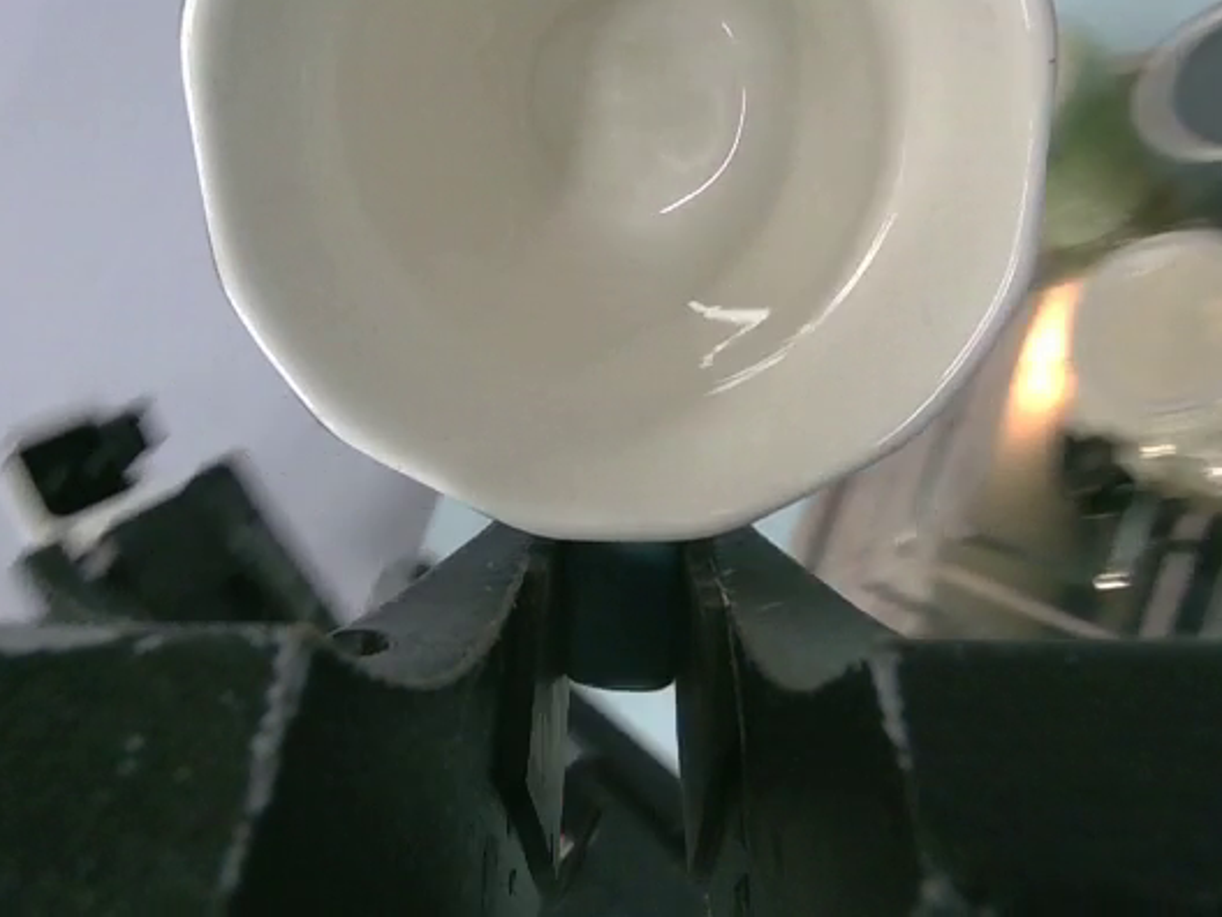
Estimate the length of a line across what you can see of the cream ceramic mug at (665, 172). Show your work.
True size ≈ 7.8 cm
Edges: (200, 172), (1040, 172)
Apparent size = 1040 - 200 = 840 px
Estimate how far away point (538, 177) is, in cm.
11.2
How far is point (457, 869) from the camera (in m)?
0.06
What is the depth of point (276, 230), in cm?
9.0
